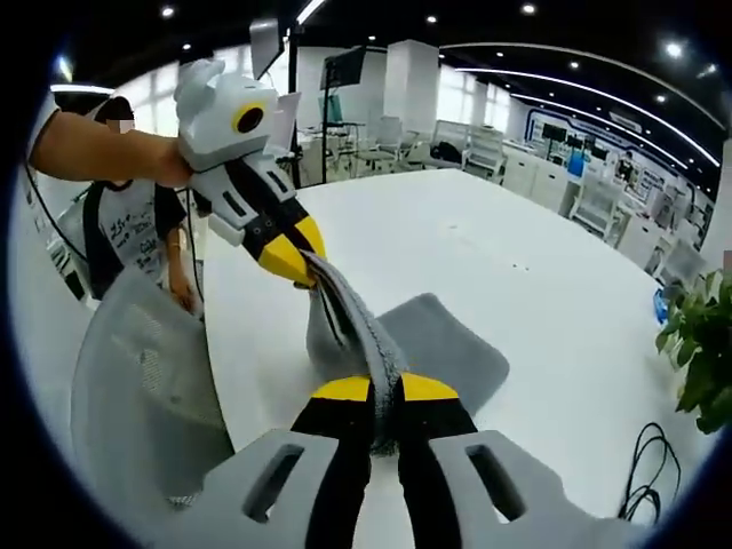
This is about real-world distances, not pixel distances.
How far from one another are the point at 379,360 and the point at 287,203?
152 mm

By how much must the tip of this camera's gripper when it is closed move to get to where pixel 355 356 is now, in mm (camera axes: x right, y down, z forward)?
(-25, -3, 9)

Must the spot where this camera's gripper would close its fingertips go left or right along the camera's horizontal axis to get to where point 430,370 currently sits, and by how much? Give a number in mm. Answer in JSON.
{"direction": "right", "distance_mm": 53}

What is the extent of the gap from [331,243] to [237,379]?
349 mm

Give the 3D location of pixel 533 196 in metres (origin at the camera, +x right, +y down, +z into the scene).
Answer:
(1.727, -0.795, 2.212)

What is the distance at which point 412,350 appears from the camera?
296 millimetres

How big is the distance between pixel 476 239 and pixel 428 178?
0.52 meters

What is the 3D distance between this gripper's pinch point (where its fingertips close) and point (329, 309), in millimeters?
61

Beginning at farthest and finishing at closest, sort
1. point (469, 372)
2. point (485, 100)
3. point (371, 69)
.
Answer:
point (485, 100) > point (371, 69) > point (469, 372)

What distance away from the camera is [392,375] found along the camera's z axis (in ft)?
0.36

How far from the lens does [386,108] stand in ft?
13.32

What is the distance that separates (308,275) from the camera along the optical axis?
180 millimetres

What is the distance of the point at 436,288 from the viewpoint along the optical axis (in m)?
0.42

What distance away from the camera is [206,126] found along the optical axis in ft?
0.38

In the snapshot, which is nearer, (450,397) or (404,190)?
(450,397)

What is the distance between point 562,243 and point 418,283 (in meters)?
0.55

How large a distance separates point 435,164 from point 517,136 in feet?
17.17

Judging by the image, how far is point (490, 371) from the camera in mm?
279

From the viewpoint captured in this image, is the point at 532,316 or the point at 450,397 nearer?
the point at 450,397

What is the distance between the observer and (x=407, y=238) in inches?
21.86

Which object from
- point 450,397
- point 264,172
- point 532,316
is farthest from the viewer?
point 532,316

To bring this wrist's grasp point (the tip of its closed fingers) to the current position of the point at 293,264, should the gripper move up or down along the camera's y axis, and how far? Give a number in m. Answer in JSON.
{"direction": "up", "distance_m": 0.058}

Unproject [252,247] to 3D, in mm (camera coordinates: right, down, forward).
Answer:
(-94, -15, 164)

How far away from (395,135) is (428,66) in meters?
2.06

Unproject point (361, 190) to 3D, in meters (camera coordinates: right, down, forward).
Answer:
(-0.056, -0.270, 0.816)

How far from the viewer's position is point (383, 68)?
399.0cm

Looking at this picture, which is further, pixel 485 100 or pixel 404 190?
pixel 485 100
